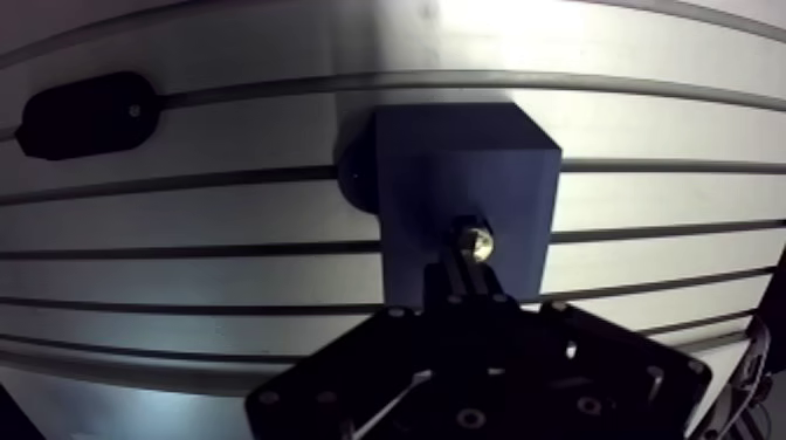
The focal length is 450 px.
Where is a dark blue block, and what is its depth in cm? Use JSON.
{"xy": [468, 158], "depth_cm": 16.9}
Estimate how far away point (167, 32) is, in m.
0.204
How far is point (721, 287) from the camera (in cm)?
29.5
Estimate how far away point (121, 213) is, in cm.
26.0
